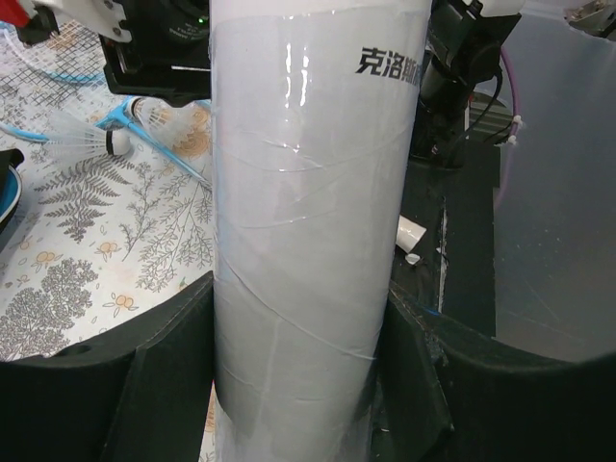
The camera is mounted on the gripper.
the white cylindrical shuttlecock tube seen at (308, 192) depth value ... 88 mm
excess range of the surface at (85, 17) relative to the surface at (346, 341) ... 145 mm
the surface at (413, 151) distance from lens ... 456 mm
